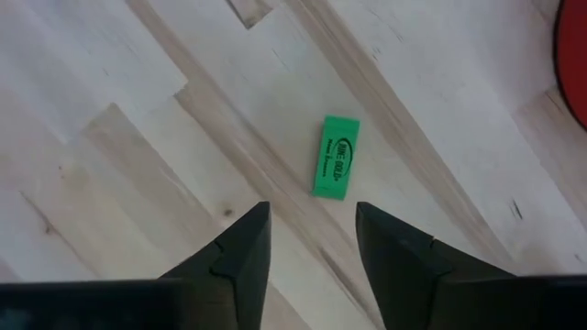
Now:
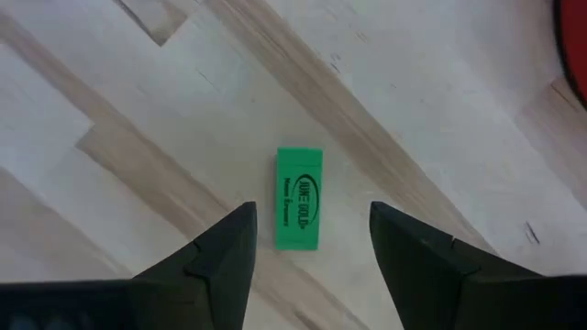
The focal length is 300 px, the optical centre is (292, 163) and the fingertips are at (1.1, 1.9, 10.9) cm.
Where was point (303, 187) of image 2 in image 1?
[341, 148]
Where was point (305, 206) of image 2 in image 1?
[340, 163]
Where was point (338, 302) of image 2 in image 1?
[353, 244]
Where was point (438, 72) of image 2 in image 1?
[455, 72]
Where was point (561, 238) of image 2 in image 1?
[542, 218]
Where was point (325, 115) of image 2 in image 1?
[363, 94]
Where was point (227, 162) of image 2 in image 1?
[285, 122]
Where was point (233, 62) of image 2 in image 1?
[299, 47]
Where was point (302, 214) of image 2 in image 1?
[337, 168]
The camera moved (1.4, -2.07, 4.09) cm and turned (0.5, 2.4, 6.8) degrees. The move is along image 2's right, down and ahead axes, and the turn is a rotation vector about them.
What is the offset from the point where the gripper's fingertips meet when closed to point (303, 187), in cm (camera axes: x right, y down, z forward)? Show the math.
In image 1: (341, 148)
Lens distortion: small
Without the rotation = (341, 148) rotated by (-0.5, -2.4, -6.8) degrees = (326, 146)
Parallax in y = 146 - 187 = -41 px
Pixels from centre = 146 - 163 = -17 px
Depth = (focal length × move down - pixels from centre × move ahead) / parallax = (300 × (-2.07) - (-17) × 4.09) / (-41) = (-621 - (-69.53)) / (-41) = -551.47 / (-41) = 13.5 cm
Right of the camera = (x - centre x) × depth / focal length = (303 - 292) × 13.5 / 300 = 0.5 cm
Down from the camera = (y - centre y) × depth / focal length = (187 - 163) × 13.5 / 300 = 1.1 cm
From the fingertips = (right, down, depth) - fingertips = (0.5, 1.1, 13.5) - (1.1, 1.9, 10.9) = (-0.6, -0.8, 2.6) cm
Between the fingers? no
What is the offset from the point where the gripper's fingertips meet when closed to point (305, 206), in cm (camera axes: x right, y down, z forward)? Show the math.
In image 1: (340, 163)
Lens distortion: small
Without the rotation = (340, 163) rotated by (-0.5, -2.4, -6.8) degrees = (327, 161)
Parallax in y = 161 - 206 = -45 px
Pixels from centre = 161 - 163 = -2 px
Depth = (focal length × move down - pixels from centre × move ahead) / parallax = (300 × (-2.07) - (-2) × 4.09) / (-45) = (-621 - (-8.18)) / (-45) = -612.82 / (-45) = 13.6 cm
Right of the camera = (x - centre x) × depth / focal length = (305 - 292) × 13.6 / 300 = 0.6 cm
Down from the camera = (y - centre y) × depth / focal length = (206 - 163) × 13.6 / 300 = 1.9 cm
From the fingertips = (right, down, depth) - fingertips = (0.6, 1.9, 13.6) - (1.1, 1.9, 10.9) = (-0.5, 0.0, 2.7) cm
Between the fingers? no
